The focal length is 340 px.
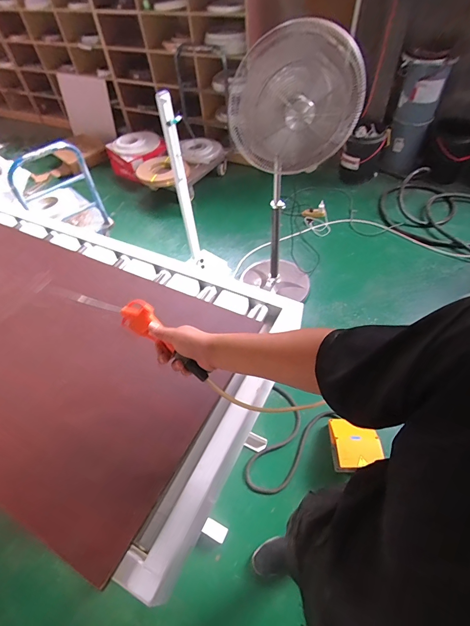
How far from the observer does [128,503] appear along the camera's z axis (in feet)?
2.03

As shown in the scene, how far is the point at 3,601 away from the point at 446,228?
313.2cm

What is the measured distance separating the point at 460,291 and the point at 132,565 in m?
2.25

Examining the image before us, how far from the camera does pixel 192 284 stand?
0.99m

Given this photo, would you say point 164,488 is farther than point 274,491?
No

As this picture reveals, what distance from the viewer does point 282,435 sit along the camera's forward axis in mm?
1461

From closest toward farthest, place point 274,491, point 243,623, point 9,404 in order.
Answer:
point 9,404, point 243,623, point 274,491

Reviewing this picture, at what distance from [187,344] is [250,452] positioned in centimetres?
103.8

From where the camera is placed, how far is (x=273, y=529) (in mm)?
1272

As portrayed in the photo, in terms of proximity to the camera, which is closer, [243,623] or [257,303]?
[257,303]

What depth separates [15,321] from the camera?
868mm

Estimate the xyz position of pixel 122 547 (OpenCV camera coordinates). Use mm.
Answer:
(-195, 408, 583)

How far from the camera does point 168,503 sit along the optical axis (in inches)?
24.84

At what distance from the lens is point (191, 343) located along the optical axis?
565 millimetres

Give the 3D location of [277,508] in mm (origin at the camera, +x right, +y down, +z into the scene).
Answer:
(167, 765, 1310)

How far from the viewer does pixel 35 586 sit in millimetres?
1210

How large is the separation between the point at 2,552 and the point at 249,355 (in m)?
1.39

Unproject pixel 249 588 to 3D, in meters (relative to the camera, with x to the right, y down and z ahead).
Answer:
(0.052, 0.957, 1.163)

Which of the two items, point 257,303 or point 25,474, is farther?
point 257,303

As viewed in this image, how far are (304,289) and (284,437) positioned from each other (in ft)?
2.92

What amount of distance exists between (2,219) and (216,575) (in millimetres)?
1511

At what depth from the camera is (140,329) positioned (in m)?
0.64

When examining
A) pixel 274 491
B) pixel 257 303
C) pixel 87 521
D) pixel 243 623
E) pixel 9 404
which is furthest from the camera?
pixel 274 491
